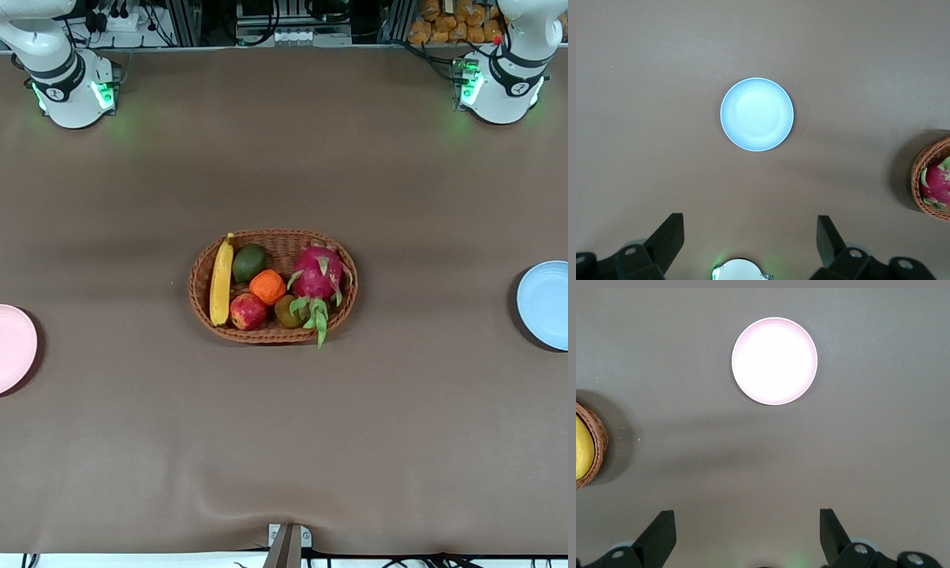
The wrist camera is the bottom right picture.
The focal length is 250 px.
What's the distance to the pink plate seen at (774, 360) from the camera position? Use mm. 570 mm.
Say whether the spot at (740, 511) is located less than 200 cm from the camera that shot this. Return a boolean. True
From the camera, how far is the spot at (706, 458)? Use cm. 63.7 cm.
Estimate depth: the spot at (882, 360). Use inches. 22.7 in.
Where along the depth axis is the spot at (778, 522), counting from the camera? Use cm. 67.1 cm.
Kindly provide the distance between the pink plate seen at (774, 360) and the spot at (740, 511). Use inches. 15.9 in.
